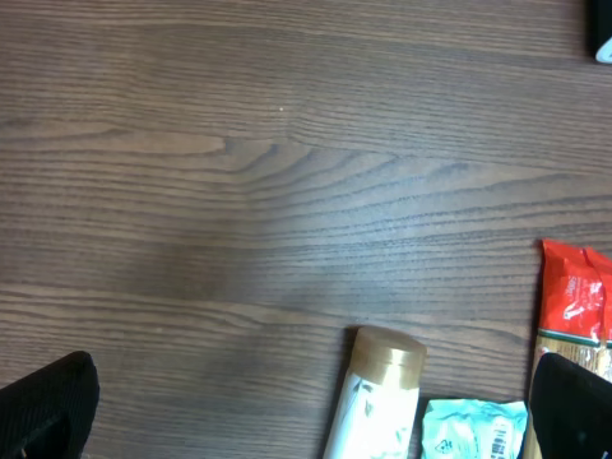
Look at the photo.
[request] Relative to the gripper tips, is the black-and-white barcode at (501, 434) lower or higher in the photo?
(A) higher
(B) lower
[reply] B
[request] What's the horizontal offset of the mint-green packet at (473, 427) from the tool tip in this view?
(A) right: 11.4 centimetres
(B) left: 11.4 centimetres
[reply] A
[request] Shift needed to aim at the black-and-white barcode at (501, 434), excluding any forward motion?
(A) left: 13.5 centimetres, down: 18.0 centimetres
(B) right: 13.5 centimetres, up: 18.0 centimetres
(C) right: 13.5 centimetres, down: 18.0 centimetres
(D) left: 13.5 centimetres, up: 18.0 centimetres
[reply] C
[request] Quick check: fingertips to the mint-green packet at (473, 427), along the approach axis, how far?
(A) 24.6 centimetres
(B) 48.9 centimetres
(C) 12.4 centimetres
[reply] C
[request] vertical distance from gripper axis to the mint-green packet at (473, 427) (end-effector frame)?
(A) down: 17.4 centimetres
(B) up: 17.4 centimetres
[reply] A
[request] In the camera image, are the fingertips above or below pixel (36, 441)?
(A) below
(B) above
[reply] B
